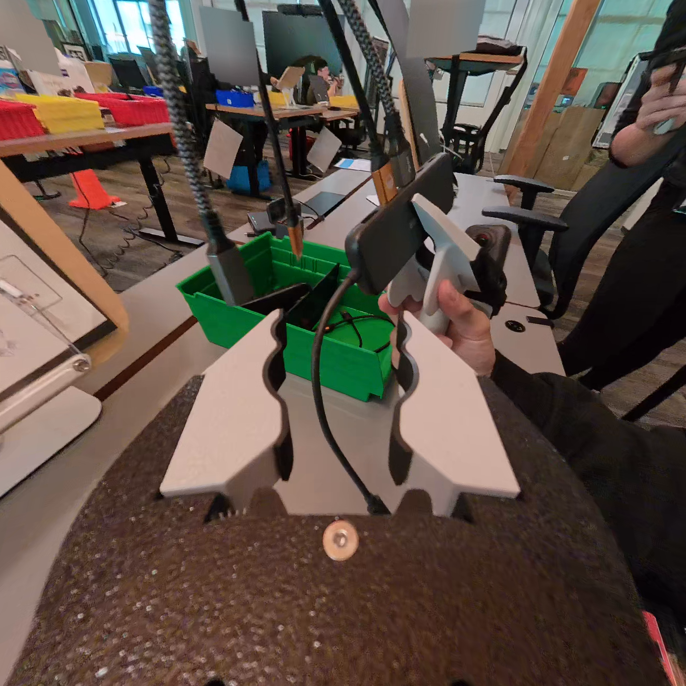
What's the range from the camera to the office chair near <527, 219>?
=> around 84.8 cm
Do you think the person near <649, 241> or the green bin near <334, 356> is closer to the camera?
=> the green bin
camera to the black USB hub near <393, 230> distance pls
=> around 17.4 cm
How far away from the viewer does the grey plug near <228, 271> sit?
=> around 14.3 cm
